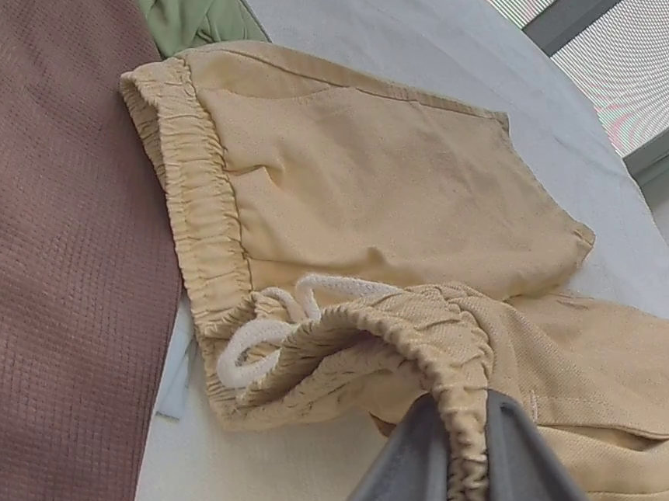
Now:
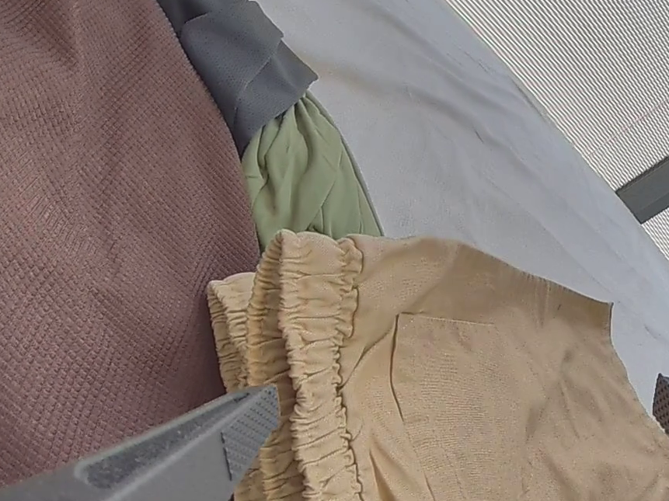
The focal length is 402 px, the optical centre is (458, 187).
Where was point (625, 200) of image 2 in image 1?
[530, 35]
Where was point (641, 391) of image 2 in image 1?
[547, 186]
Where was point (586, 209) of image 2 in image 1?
[485, 38]
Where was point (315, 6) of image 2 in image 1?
out of view
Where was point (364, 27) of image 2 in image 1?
out of view
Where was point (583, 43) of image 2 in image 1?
out of view
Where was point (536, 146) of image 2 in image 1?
out of view
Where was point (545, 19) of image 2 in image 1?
out of view
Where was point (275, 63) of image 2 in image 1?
out of view
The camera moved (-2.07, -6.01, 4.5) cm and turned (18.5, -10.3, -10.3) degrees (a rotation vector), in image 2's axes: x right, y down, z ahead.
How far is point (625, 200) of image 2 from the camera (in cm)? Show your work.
Match in image 1: (530, 35)
Lens distortion: too large to triangulate
Estimated depth ~ 144.6 cm
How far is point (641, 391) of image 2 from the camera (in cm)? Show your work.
Match in image 1: (547, 186)
Lens distortion: too large to triangulate
Estimated depth ~ 49.8 cm
